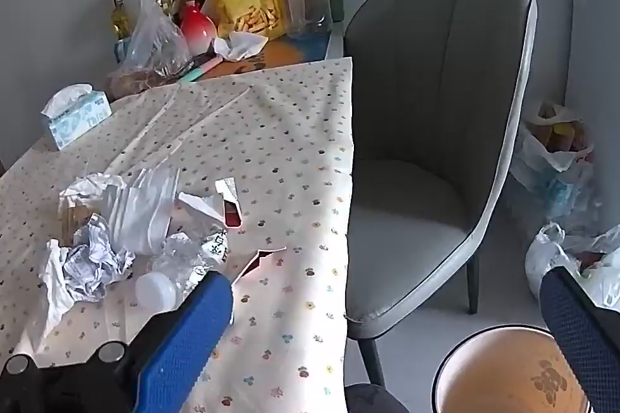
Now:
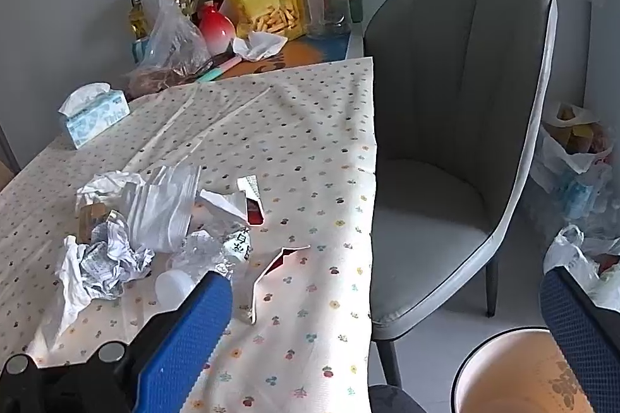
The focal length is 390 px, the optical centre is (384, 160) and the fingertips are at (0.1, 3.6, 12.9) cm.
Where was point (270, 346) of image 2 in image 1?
[248, 346]
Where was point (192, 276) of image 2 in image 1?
[171, 278]
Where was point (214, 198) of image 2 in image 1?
[193, 201]
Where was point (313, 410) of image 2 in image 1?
[289, 410]
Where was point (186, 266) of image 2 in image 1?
[165, 268]
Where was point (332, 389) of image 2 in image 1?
[308, 388]
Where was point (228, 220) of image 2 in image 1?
[206, 222]
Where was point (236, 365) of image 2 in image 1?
[214, 366]
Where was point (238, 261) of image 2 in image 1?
[216, 263]
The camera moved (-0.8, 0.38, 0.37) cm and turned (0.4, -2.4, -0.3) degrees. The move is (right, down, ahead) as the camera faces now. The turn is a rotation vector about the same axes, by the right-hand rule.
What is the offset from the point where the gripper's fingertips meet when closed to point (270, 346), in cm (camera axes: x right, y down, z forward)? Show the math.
Match in image 1: (248, 346)
Lens distortion: too large to triangulate
Estimated depth ≈ 23.7 cm
Right of the camera ≈ -7.8 cm
Down from the camera ≈ 12.8 cm
From the fingertips = (right, down, depth) - fingertips = (-7.8, 12.8, 23.7) - (0.1, 3.6, 12.9) = (-7.9, 9.2, 10.8) cm
If I closed now, would that point be between the fingertips? no
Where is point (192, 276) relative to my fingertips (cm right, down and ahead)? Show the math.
Match in image 1: (171, 278)
Lens distortion: too large to triangulate
Estimated depth ≈ 26.7 cm
Right of the camera ≈ -14.9 cm
Down from the camera ≈ 9.1 cm
From the fingertips = (right, down, depth) - fingertips = (-14.9, 9.1, 26.7) - (0.1, 3.6, 12.9) = (-15.0, 5.5, 13.8) cm
If I closed now, would that point be between the fingertips? no
